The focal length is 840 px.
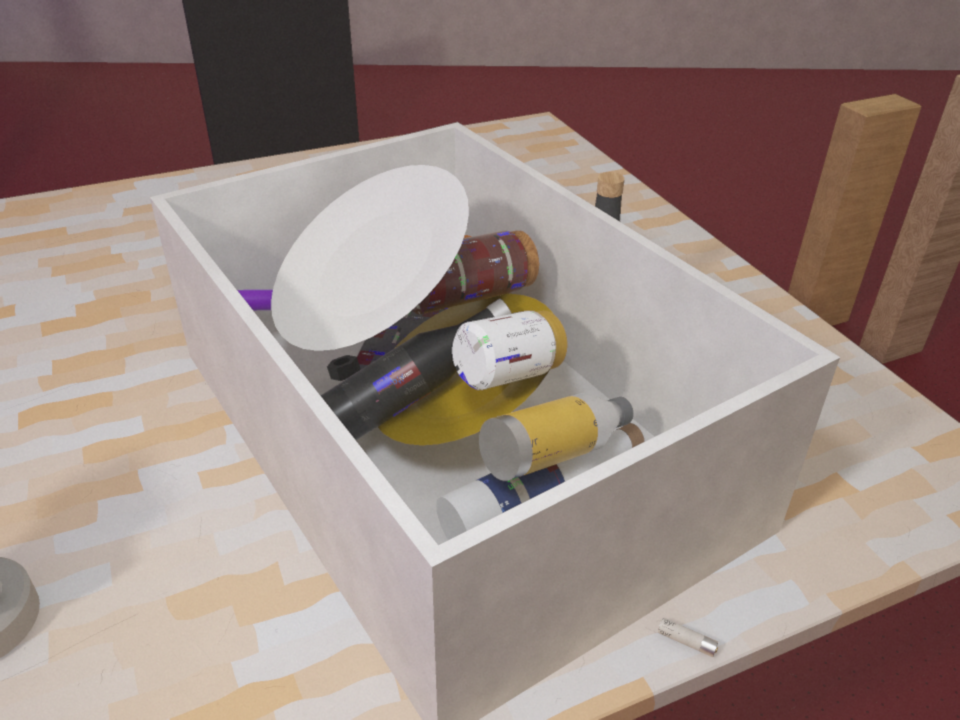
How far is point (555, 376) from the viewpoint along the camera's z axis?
1.026m

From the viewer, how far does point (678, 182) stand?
9.510 feet

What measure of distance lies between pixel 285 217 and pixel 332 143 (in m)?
1.931

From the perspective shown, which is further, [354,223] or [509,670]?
[354,223]

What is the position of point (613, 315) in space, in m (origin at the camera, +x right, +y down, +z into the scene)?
(0.148, -0.049, 0.932)

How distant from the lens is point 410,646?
2.076 feet

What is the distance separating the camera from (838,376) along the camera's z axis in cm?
103.8

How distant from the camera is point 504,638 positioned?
631 mm

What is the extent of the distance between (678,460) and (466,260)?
36.2 centimetres

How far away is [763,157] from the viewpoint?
3071 millimetres

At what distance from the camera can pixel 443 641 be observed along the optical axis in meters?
0.583

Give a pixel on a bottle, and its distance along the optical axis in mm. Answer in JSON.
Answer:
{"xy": [399, 377], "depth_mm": 856}

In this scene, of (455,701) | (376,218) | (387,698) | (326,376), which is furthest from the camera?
(326,376)

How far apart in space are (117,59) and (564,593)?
3.904 meters

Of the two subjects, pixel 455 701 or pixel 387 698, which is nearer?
pixel 455 701

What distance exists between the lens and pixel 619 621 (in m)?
0.733

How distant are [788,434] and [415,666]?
0.370 m

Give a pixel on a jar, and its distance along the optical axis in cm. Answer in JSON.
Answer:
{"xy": [484, 270], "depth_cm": 91.2}

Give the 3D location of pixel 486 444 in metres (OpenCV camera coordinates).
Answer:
(0.006, 0.078, 0.778)
